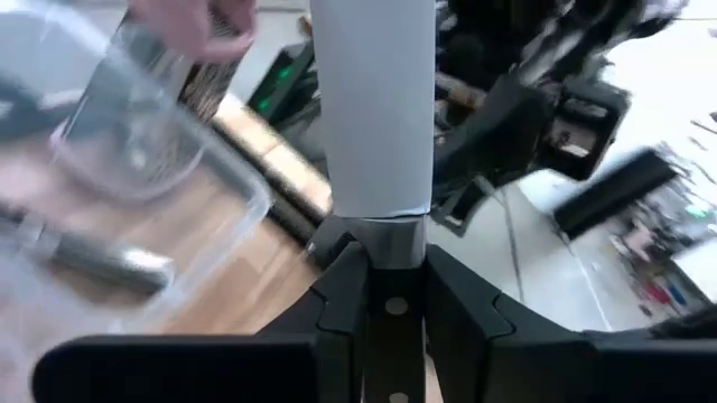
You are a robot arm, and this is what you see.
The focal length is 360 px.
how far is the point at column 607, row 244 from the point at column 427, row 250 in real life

about 225.4 inches

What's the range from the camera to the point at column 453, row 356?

about 3.2 inches

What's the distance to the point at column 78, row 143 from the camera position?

about 14.6 inches

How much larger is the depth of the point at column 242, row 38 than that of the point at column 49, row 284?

about 2.2 inches

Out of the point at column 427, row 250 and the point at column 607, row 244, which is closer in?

the point at column 427, row 250

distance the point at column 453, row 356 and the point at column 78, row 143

about 17.2 inches

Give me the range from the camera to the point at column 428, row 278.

about 3.8 inches

